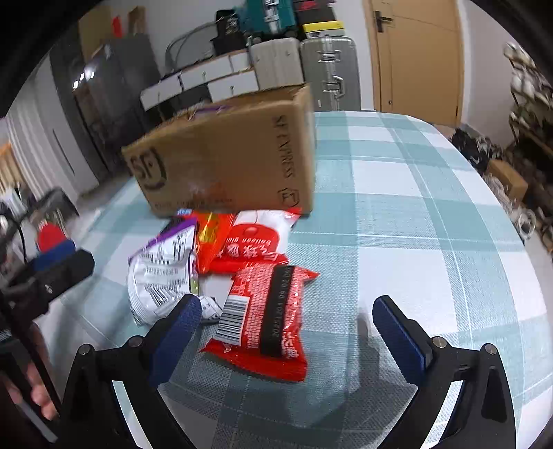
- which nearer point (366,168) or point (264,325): point (264,325)
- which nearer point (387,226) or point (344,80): point (387,226)
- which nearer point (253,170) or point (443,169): point (253,170)
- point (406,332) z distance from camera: 7.2 centimeters
